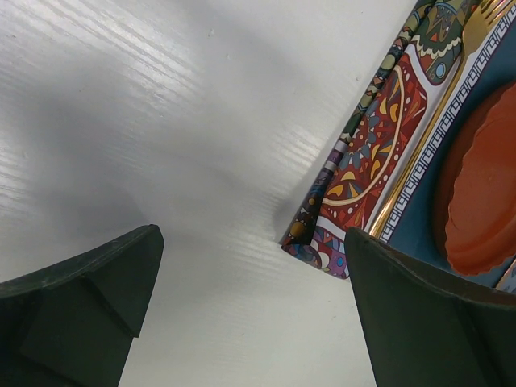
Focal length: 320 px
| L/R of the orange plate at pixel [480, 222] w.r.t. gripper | right |
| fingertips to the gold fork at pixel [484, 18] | 8.3in |
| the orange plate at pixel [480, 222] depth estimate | 11.6in |
